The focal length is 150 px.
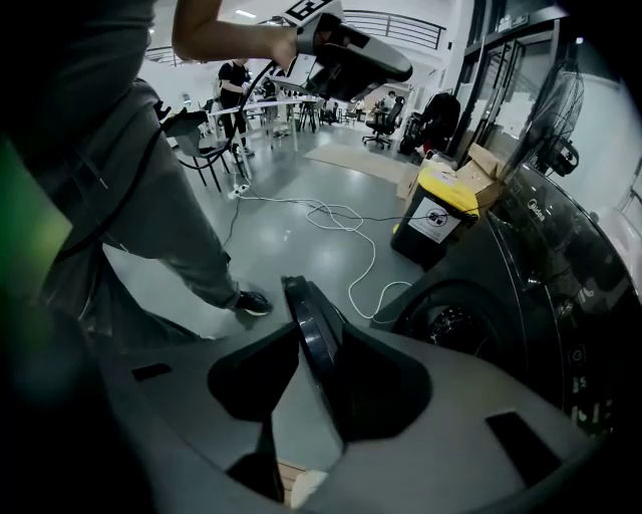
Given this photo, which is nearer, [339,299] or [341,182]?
[339,299]

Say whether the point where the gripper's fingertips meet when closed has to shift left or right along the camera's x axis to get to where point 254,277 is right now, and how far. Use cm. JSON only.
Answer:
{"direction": "left", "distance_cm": 41.5}

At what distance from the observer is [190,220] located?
322 millimetres

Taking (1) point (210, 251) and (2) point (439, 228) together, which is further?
(2) point (439, 228)

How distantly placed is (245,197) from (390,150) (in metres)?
3.050

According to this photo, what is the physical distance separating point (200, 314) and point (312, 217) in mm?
1053

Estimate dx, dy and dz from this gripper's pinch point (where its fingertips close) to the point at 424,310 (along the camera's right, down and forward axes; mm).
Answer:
(316, 120, 287)

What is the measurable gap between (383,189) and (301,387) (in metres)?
1.904

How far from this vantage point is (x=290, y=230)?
3.730 feet

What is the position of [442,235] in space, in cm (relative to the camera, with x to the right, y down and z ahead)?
(71.4, -10.5, 76.4)

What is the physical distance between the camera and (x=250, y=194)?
138.2cm

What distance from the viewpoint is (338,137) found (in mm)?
2893

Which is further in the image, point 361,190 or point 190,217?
point 361,190

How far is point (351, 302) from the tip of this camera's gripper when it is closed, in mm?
807

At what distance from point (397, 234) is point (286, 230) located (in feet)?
2.686

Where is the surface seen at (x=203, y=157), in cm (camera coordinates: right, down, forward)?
(-107.4, -86.8, 103.4)

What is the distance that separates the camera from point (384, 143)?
2.987 m

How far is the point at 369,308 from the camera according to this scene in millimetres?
841

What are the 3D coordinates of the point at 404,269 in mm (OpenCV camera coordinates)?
(589, 117, 1010)

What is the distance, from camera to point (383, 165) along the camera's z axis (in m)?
2.082

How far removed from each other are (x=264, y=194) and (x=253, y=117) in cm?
396.4

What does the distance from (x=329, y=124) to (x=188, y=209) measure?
514.8 centimetres

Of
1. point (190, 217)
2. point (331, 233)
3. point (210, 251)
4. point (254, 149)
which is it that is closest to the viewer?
point (190, 217)

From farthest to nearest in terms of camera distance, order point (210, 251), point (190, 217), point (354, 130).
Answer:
point (354, 130)
point (210, 251)
point (190, 217)

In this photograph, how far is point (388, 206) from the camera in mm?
1428

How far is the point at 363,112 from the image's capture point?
4383 mm

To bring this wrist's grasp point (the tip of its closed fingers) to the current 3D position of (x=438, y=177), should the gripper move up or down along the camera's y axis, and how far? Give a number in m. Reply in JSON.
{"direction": "up", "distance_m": 0.491}
